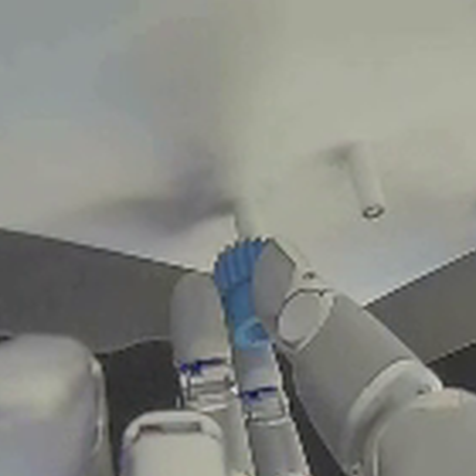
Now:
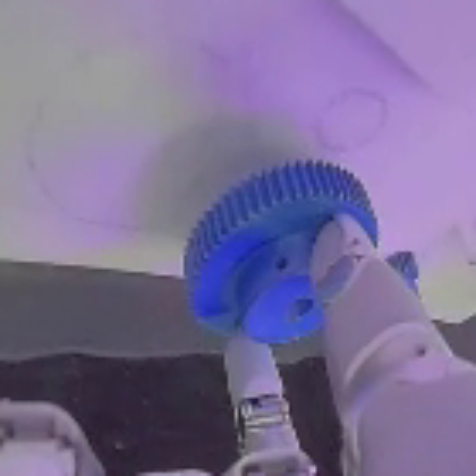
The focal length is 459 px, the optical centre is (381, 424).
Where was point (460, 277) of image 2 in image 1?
[355, 232]
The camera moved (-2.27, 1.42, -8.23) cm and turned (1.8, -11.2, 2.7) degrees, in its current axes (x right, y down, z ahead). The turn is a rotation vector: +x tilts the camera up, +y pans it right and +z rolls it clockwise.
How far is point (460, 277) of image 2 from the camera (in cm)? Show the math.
Match in image 1: (355, 232)
Lens distortion: too large to triangulate
Depth ≈ 29.9 cm
